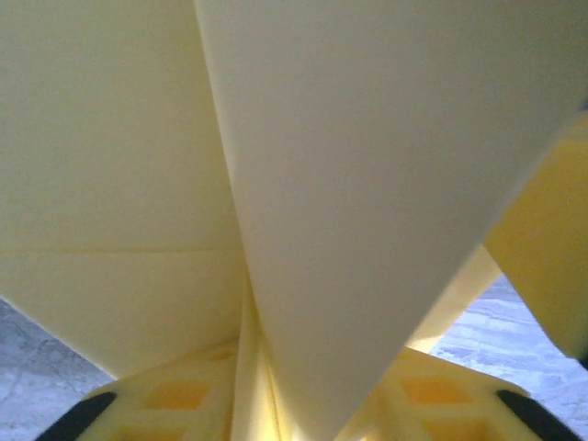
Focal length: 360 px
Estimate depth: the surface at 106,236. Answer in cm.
8.7 cm.

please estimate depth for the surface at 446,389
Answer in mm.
67 mm.

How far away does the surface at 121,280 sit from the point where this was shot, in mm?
91 mm.

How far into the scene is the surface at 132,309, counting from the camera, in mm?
92 mm.

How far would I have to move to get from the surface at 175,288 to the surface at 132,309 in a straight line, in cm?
1.2 cm.

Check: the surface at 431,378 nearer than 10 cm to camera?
Yep.

